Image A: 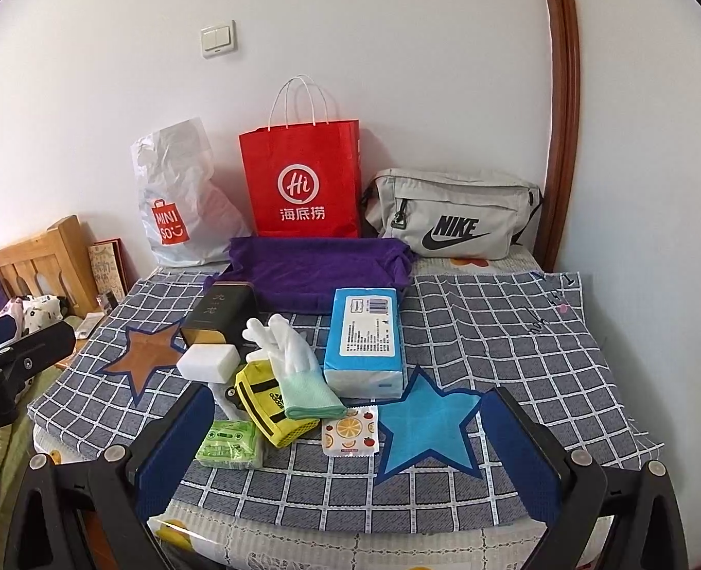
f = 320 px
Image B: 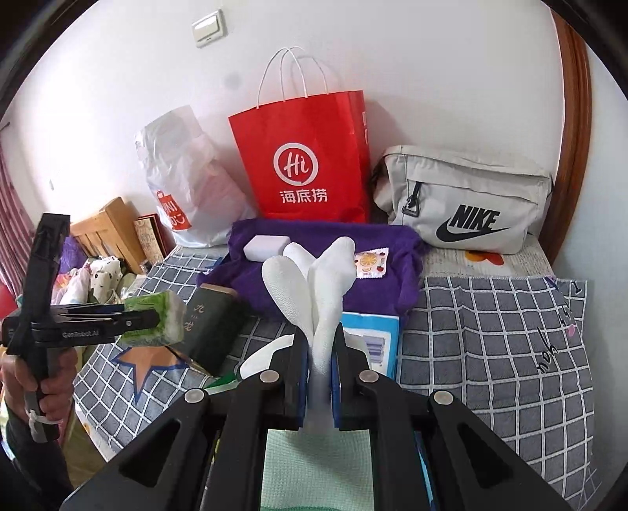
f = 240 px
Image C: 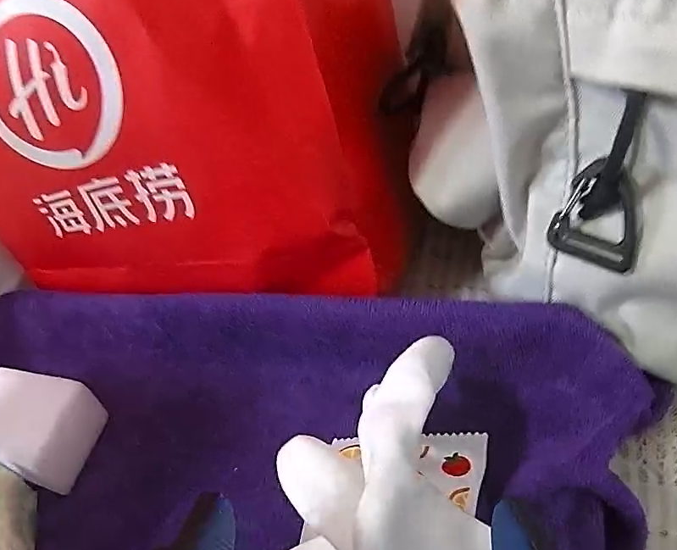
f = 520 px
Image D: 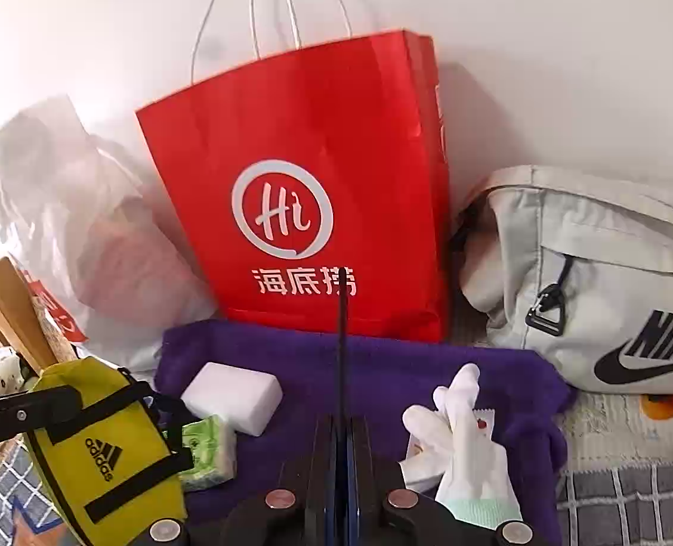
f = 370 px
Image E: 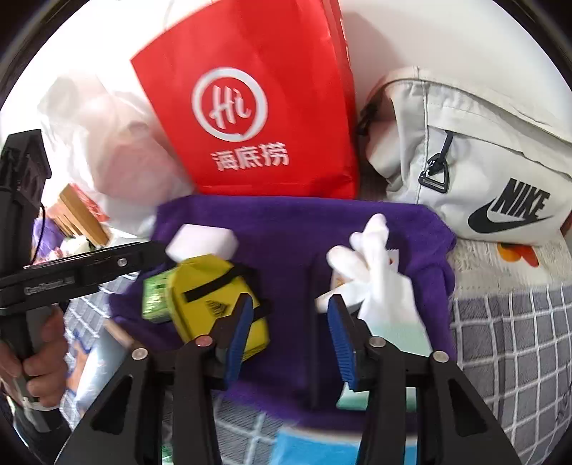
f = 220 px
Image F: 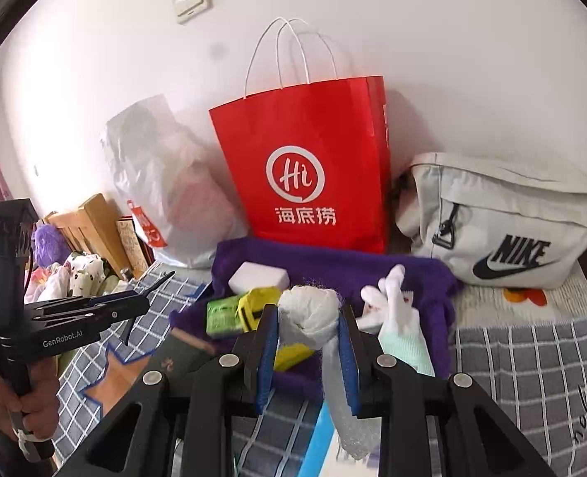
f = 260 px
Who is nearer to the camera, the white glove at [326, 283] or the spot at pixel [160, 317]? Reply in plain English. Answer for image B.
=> It's the white glove at [326, 283].
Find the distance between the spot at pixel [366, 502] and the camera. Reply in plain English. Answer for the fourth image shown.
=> Its depth is about 7.2 cm.
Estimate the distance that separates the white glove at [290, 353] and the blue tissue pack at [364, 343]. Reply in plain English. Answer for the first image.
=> Just about 9.0 cm.
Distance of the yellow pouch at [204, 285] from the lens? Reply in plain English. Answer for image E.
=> That's 19.8 cm.
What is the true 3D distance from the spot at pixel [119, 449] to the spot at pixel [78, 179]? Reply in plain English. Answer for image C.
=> About 12.7 cm.
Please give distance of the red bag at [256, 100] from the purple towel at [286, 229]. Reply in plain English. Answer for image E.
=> Close to 14.8 cm.
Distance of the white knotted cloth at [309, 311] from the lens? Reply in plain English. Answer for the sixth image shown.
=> I'd say 11.2 cm.
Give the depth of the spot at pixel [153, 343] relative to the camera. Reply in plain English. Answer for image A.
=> 45.8 cm or so.
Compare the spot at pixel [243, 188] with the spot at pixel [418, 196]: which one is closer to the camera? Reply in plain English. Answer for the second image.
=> That would be the spot at pixel [418, 196].
